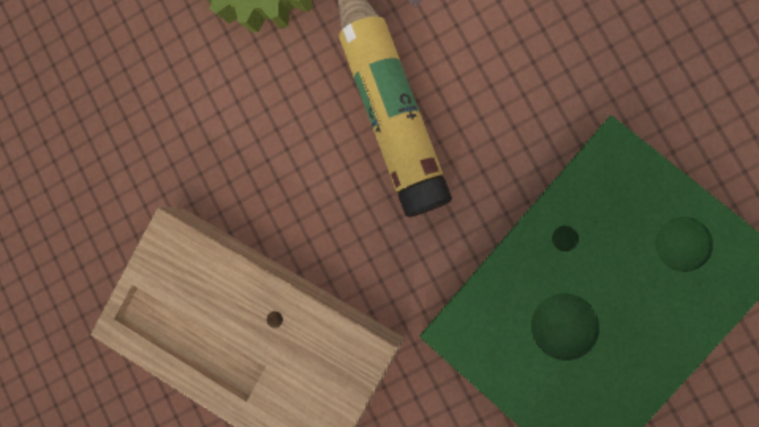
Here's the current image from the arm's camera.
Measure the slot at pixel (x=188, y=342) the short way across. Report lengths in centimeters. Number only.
1.5
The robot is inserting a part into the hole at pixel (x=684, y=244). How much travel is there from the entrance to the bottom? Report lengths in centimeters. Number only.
0.4
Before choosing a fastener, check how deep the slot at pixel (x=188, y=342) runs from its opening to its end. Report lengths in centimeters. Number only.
0.5
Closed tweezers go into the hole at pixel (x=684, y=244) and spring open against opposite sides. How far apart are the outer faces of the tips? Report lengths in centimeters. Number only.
1.9
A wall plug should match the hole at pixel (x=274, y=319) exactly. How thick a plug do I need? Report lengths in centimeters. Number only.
0.6
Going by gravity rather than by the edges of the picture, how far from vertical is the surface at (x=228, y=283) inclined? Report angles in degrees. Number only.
90
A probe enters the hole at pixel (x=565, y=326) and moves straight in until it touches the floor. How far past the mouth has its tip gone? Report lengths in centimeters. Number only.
0.6
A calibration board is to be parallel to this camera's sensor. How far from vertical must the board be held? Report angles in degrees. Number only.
79
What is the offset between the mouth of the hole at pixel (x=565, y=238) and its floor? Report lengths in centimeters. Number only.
0.6
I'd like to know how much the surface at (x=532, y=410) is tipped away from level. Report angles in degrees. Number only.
0
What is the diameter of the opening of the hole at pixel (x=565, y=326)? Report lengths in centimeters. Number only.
2.4
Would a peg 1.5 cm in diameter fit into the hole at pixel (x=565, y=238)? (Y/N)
N
